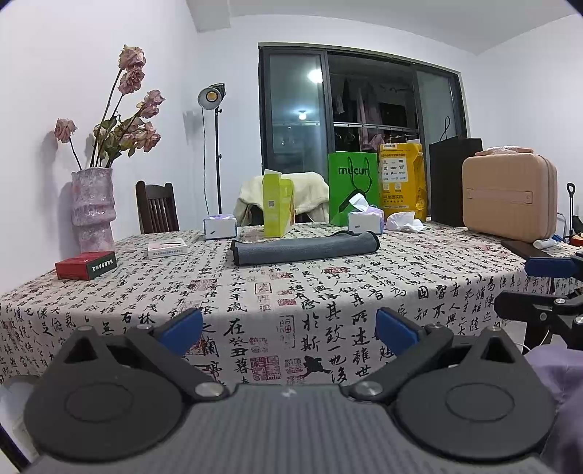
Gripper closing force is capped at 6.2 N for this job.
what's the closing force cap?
The closing force is capped at 6.2 N.
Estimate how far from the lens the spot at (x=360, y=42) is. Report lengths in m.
Approx. 2.15 metres
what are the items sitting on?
a black-and-white script-print cloth
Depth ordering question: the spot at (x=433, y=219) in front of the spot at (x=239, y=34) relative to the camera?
Yes
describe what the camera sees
A gripper with black and blue parts faces a large surface draped in black-and-white printed cloth, holding a dark rolled item, small boxes, bags, a vase of flowers and a tan suitcase, with a dark-framed wardrobe or window behind.
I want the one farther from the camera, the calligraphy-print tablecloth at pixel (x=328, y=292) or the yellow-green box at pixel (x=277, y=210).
The yellow-green box
